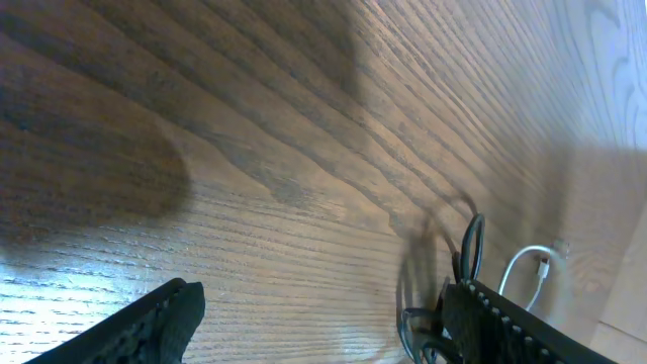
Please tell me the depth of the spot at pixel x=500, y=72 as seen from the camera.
It's 8.9 inches away.

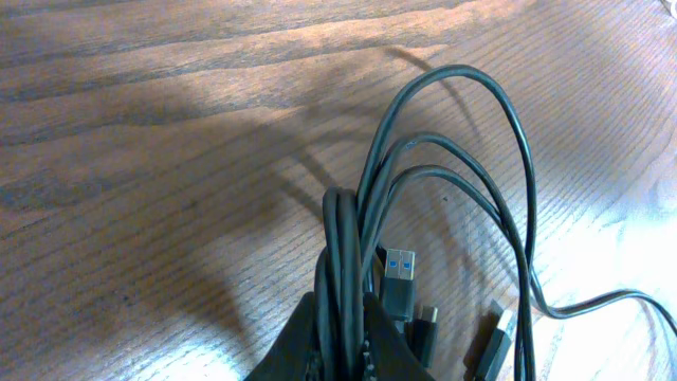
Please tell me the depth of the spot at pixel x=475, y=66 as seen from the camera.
It's 8.4 inches away.

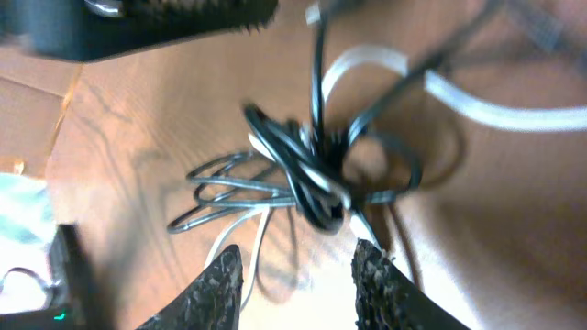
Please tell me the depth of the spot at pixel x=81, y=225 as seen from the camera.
It's 17.1 inches away.

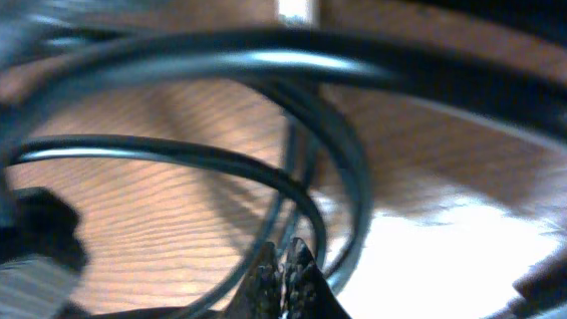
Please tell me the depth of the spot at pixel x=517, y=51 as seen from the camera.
It's 3.1 inches away.

